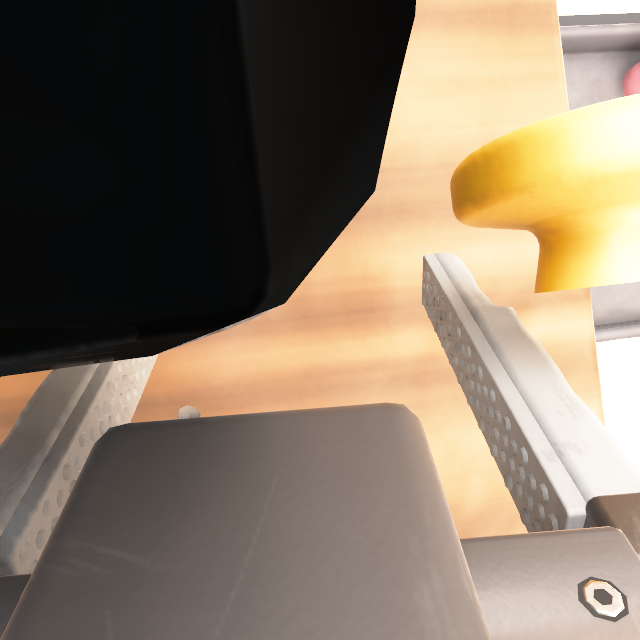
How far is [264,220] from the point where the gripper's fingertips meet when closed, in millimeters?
73

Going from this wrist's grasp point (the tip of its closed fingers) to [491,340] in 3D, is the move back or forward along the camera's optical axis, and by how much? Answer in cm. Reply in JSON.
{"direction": "back", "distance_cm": 5.1}

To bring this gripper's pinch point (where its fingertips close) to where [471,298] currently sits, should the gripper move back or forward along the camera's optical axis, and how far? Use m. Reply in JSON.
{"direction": "back", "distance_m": 0.033}

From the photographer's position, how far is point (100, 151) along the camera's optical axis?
100mm

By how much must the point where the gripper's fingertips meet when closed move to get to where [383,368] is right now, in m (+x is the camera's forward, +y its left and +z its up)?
(0.036, -0.033, -0.029)

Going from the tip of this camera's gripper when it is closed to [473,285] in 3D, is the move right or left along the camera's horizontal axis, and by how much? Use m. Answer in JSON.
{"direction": "right", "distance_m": 0.050}

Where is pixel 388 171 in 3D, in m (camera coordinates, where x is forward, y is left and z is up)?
(0.206, -0.027, 0.058)

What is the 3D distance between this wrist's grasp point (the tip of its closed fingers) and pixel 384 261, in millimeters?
51

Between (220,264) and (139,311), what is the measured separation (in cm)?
1.8

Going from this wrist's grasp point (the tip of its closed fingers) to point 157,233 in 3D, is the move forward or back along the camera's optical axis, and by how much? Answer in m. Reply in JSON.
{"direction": "back", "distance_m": 0.067}

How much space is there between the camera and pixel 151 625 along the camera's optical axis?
1.30 inches

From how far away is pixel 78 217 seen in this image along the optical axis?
0.099 m

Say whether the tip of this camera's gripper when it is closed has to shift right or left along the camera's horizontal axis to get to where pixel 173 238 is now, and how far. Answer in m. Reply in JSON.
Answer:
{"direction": "left", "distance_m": 0.020}

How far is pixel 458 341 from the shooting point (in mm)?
130

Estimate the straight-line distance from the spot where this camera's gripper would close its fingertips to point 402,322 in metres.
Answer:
0.056

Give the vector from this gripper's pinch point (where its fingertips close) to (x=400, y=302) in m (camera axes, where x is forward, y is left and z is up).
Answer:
(0.038, -0.039, -0.003)

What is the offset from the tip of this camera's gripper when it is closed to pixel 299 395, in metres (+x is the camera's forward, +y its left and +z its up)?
(0.032, 0.000, -0.038)

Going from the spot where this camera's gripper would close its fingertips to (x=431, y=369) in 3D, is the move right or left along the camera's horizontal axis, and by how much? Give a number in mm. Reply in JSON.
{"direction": "right", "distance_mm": 52}

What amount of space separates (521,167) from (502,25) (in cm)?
17.0
